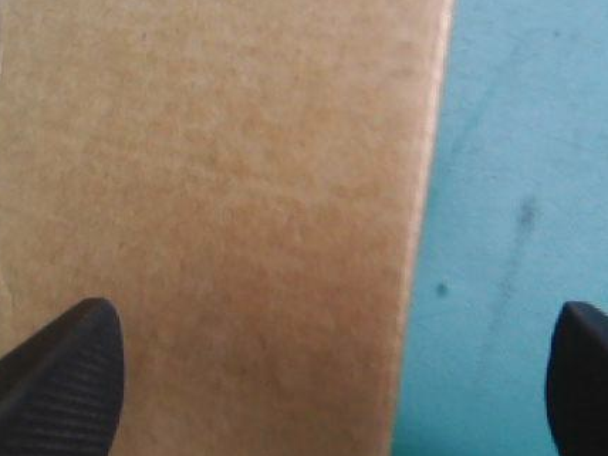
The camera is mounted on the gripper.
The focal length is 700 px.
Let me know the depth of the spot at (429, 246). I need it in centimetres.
23.3 centimetres from the camera.
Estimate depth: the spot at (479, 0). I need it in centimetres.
About 22.0 centimetres from the camera.
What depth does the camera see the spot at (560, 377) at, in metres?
Depth: 0.117 metres.
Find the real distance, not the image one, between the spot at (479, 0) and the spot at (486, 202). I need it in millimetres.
66 millimetres or so.
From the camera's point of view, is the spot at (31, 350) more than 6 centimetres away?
yes
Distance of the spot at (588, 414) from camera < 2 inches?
no
